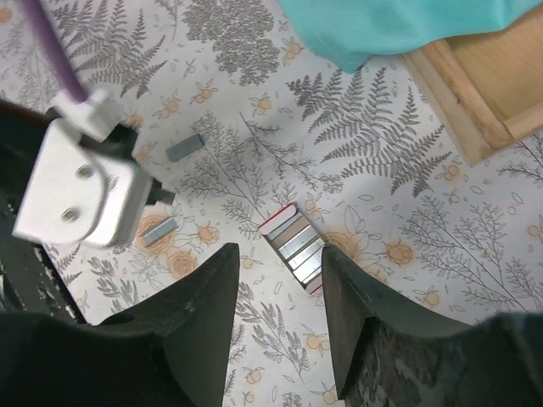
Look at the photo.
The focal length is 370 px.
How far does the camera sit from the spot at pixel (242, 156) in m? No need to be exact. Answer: 0.35
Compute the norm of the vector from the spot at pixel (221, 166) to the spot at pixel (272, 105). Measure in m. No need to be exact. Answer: 0.08
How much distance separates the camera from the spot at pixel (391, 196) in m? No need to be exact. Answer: 0.31
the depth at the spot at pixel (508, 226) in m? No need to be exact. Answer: 0.29
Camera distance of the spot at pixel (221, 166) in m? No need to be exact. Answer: 0.35
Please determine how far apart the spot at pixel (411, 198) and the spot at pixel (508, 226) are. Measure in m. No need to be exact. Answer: 0.08
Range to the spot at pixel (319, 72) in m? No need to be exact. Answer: 0.34
